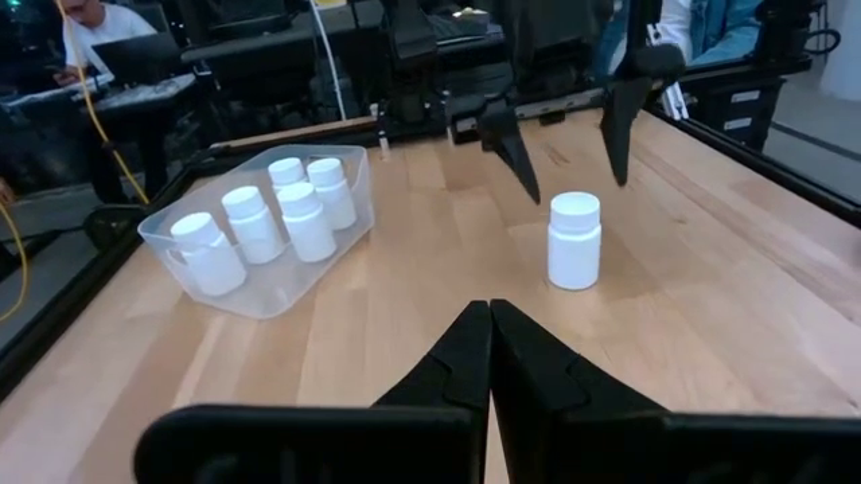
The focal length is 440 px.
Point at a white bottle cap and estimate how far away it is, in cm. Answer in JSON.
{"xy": [327, 168], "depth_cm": 42.7}
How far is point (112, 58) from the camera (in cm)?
196.9
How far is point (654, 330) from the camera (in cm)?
30.5
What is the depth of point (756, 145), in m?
0.744
